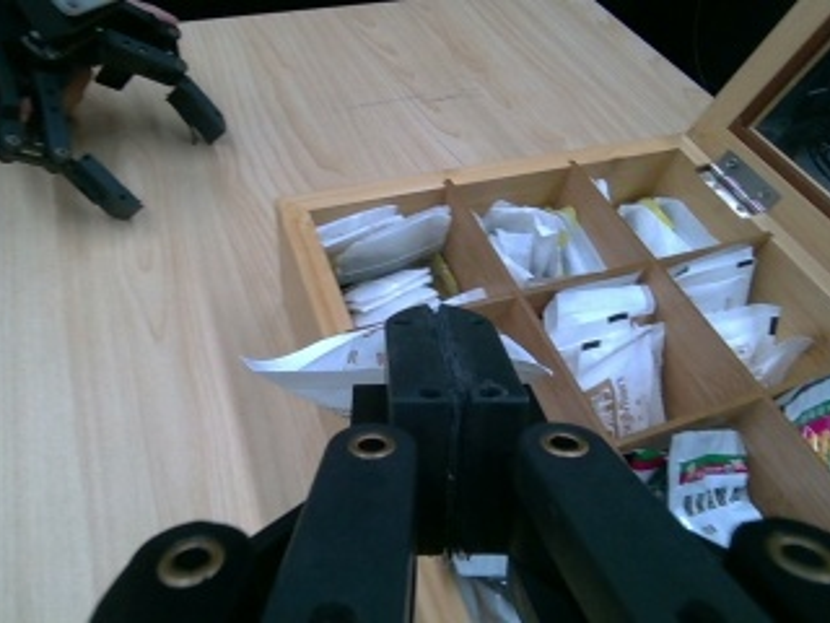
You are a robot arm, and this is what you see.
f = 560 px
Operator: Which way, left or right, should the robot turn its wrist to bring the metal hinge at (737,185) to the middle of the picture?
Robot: right
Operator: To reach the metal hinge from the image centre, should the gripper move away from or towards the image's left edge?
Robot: away from
